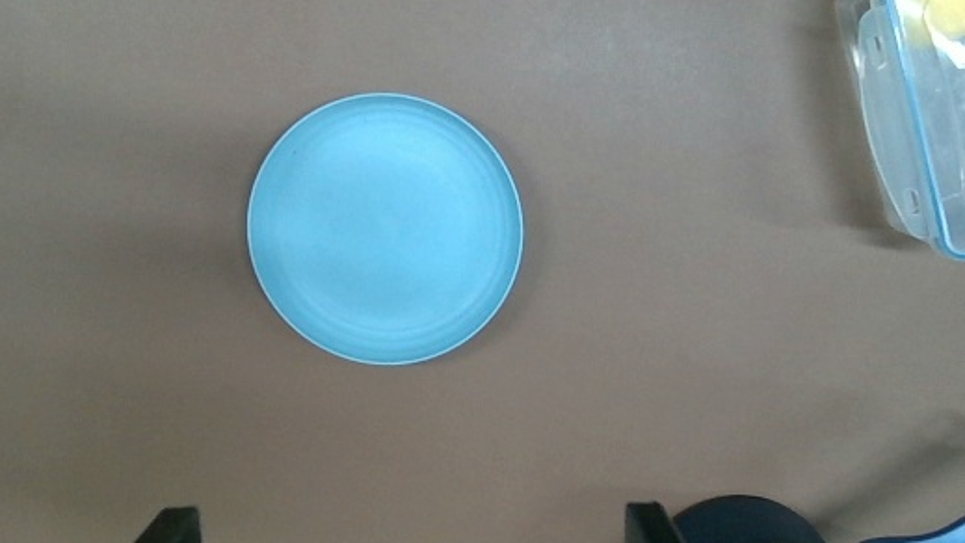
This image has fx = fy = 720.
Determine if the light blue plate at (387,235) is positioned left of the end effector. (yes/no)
Yes.

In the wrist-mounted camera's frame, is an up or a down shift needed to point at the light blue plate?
Up, in its own frame.

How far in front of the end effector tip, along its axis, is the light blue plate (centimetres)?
Roughly 38.3 centimetres ahead of the tips.

